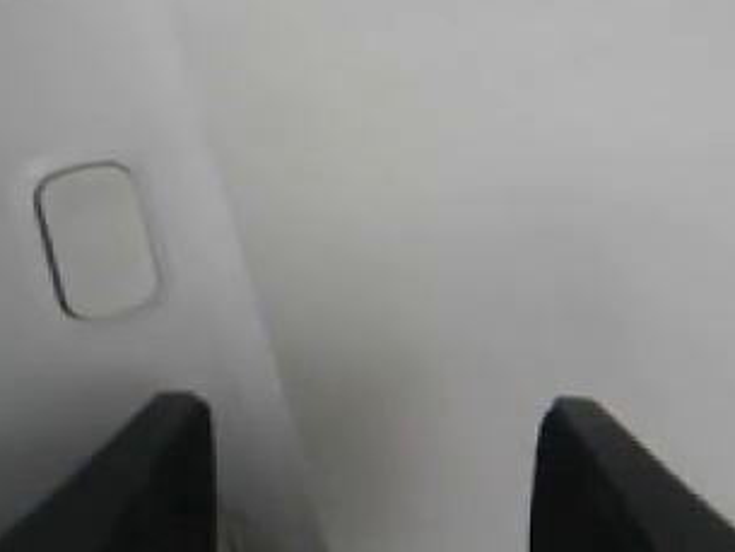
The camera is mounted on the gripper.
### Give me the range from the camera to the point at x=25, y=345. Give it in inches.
5 in

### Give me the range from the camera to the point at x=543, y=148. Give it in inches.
7 in

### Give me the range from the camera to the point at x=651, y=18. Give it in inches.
7 in

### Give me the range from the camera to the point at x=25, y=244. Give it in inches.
5 in

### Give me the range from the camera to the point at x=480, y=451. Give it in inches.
7 in

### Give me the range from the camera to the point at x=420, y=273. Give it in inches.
7 in

